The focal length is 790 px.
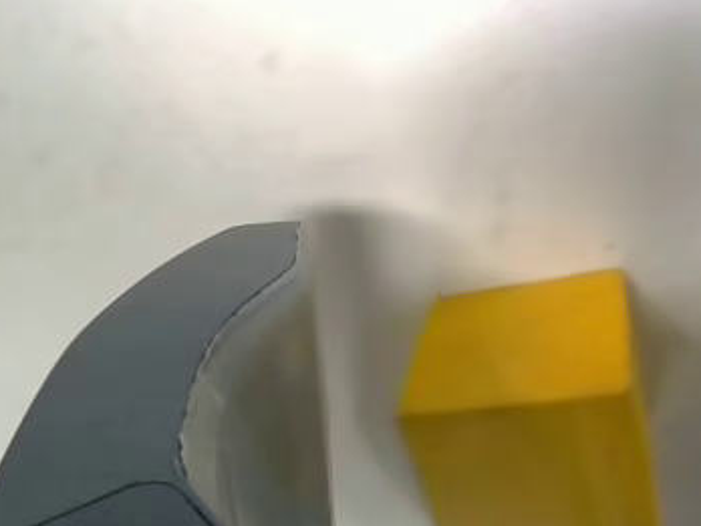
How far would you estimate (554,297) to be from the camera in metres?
0.153

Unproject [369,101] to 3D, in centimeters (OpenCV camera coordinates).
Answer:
(0.3, -3.0, 15.2)

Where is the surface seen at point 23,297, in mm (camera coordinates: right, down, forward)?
(-84, 9, 198)

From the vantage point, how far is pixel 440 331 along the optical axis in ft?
0.504

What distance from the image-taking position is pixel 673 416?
0.555 feet

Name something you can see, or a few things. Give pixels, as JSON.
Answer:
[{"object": "yellow cube", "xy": [540, 416]}]

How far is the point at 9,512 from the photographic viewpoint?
72 mm

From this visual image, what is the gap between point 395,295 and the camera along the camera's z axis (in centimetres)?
17.1

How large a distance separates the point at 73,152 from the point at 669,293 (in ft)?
0.422

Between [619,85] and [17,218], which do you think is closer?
[619,85]

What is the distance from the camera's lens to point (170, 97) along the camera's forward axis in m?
0.161

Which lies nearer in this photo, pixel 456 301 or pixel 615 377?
pixel 615 377

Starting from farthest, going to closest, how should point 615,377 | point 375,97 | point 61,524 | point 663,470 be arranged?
point 663,470, point 375,97, point 615,377, point 61,524

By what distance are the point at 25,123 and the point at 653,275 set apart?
0.136 meters

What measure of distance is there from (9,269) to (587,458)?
5.71 inches

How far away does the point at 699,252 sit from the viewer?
15.1 cm

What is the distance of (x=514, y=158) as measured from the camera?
0.150m

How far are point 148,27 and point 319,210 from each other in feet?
0.163
